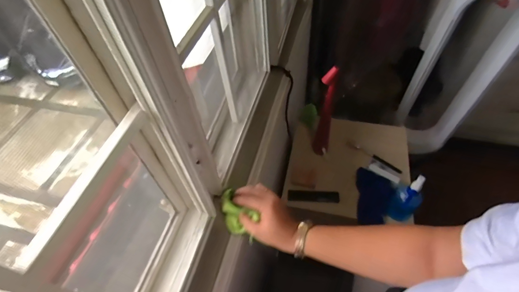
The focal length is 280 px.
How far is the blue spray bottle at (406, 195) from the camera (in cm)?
79.9
